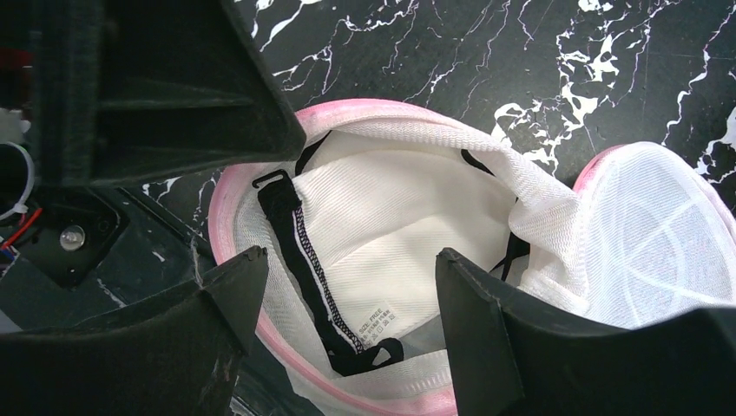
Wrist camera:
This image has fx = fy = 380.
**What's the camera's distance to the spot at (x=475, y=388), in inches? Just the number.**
3.9

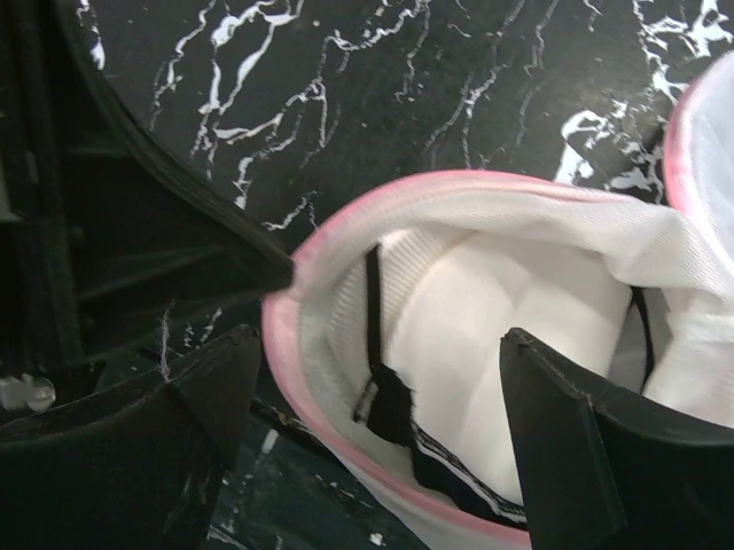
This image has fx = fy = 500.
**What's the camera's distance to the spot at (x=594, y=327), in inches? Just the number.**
8.6

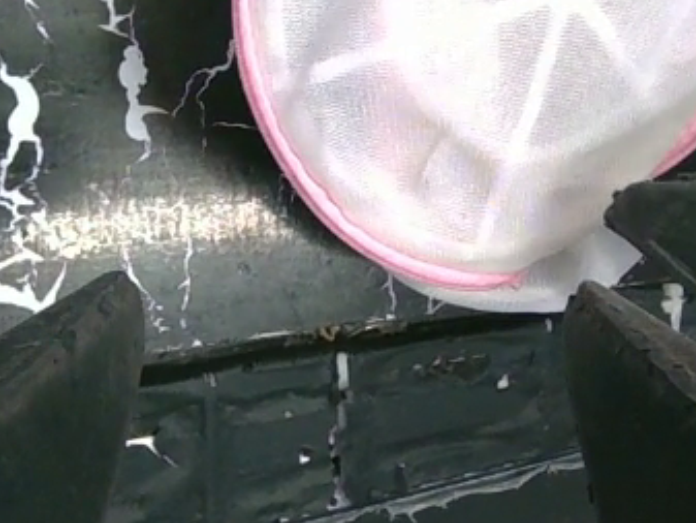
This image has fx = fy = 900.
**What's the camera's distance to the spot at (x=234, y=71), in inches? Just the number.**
11.2

